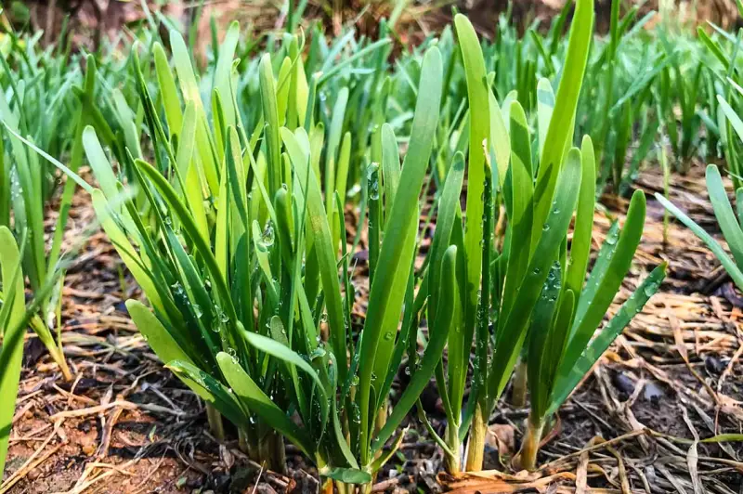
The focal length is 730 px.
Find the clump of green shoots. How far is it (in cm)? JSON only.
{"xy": [276, 262], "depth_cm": 33.3}
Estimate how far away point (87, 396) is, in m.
0.416
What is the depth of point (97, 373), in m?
0.435
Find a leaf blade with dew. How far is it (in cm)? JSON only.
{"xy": [400, 231], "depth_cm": 27.6}
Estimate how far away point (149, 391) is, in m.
0.419
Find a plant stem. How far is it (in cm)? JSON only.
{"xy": [476, 440], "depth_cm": 34.9}
